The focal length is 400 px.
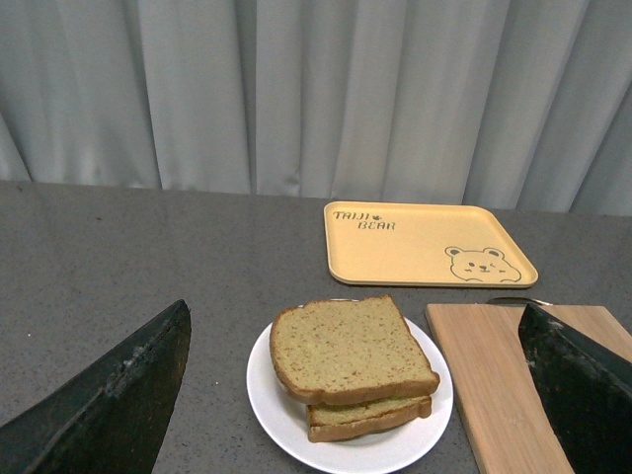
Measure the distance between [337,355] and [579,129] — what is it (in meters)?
0.65

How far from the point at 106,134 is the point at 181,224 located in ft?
0.74

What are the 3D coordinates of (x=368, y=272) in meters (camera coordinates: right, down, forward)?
(0.076, 0.042, 0.569)

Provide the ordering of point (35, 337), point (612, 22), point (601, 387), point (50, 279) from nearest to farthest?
point (601, 387)
point (35, 337)
point (50, 279)
point (612, 22)

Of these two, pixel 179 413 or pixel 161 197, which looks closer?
pixel 179 413

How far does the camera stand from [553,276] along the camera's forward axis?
0.59 m

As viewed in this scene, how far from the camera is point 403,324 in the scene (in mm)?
394

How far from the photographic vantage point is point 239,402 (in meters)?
0.38

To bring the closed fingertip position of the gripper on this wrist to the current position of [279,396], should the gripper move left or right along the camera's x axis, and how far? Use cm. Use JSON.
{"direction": "left", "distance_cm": 4.3}

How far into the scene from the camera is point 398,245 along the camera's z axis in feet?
2.09

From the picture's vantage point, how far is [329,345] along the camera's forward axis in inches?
14.05

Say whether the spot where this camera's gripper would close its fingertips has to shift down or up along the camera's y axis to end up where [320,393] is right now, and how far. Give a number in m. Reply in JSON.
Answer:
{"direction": "down", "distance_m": 0.104}

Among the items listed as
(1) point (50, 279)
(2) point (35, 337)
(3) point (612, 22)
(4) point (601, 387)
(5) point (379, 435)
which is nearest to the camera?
(4) point (601, 387)

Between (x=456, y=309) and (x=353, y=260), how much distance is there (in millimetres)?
166

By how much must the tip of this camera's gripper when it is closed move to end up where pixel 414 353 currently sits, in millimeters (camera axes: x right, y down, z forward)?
(81, 84, 264)

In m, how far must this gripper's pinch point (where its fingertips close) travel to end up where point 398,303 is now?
0.43

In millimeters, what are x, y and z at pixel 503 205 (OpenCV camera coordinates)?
(368, -73, 770)

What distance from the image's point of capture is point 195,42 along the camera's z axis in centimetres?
61.1

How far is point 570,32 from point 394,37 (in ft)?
0.89

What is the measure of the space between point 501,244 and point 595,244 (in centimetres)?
17.7

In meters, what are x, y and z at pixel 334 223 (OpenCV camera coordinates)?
(0.032, -0.033, 0.681)

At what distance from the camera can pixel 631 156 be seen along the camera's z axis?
2.377 feet

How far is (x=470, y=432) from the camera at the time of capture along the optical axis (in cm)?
35.8

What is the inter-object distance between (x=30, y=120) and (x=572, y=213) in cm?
103.7

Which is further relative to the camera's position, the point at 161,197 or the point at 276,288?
the point at 161,197

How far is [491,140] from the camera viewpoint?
0.72 meters

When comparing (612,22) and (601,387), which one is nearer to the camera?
(601,387)
